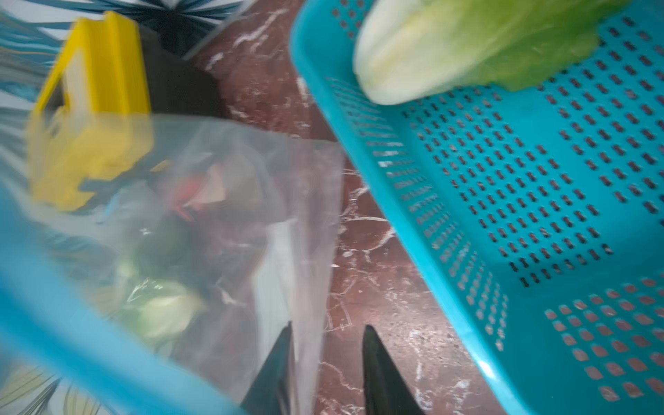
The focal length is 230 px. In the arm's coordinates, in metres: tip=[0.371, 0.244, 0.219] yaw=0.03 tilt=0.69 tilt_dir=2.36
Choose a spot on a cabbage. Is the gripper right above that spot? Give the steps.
Cabbage: pixel (430, 46)
Where the gripper would land: (415, 254)
Offset right in the image ≈ 0.026 m
Offset up in the image ≈ 0.172 m
Image right, in the arm's axes = (cos(yaw), sin(yaw)) = (cos(0.03), sin(0.03)) = (1.000, 0.030)
Image up, in the arm's axes = (-sin(yaw), cos(yaw)) = (-0.030, 1.000)
Move = offset right · image right + offset up · image up = 0.026 · (1.000, 0.030) + 0.172 · (-0.030, 1.000) = (0.021, 0.173) m
Goal = tip + move = (0.371, 0.244) + (0.021, 0.173) = (0.392, 0.417) m
Length of the move = √(0.021² + 0.173²) = 0.174 m
Lined up (within 0.02 m)? 0.174 ≥ 0.02, so no
